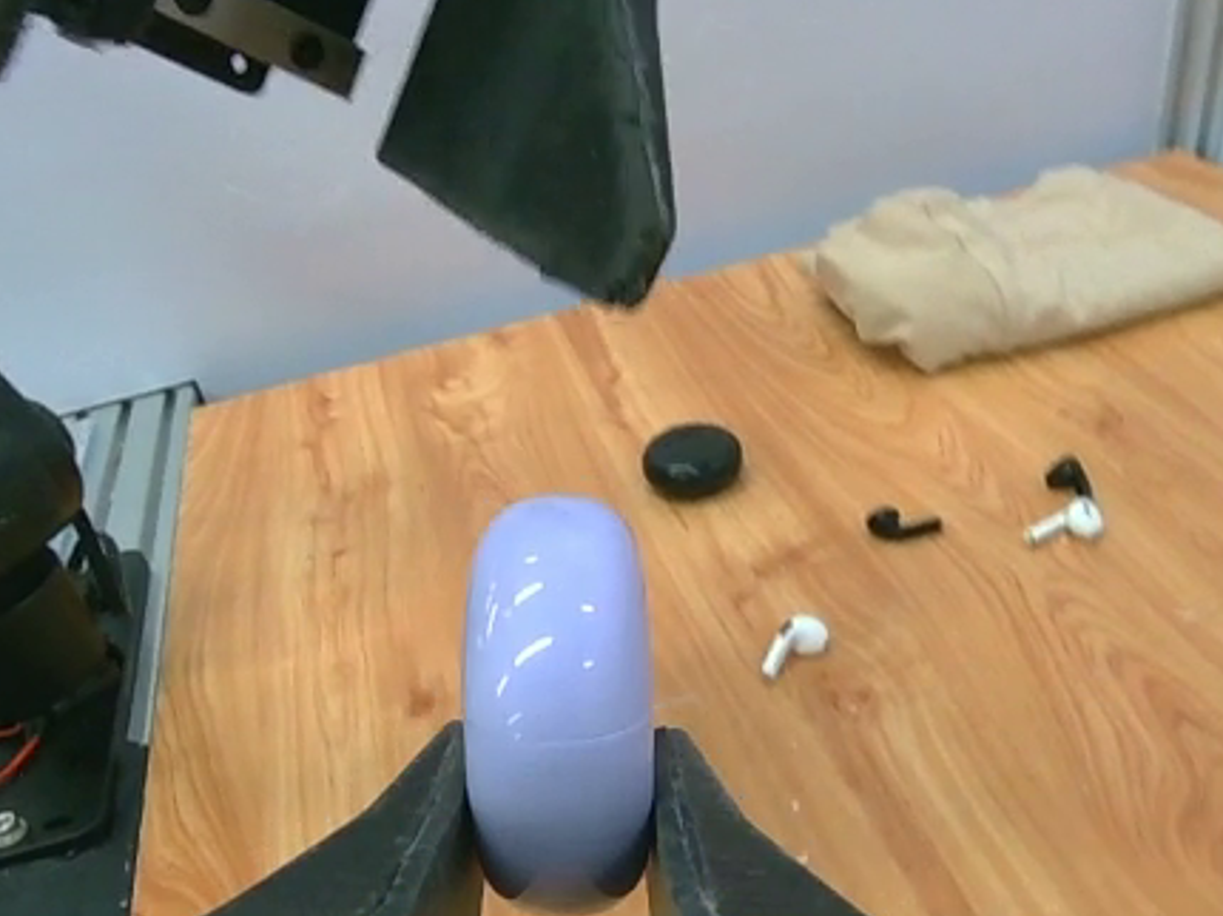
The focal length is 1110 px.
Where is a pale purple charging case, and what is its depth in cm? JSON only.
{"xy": [558, 624], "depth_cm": 11.5}
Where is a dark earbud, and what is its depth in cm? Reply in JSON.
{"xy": [888, 524], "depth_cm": 49.0}
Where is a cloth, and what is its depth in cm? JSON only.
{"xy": [945, 277], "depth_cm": 57.8}
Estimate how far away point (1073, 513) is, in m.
0.472
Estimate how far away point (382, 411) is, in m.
0.669
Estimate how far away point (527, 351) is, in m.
0.697
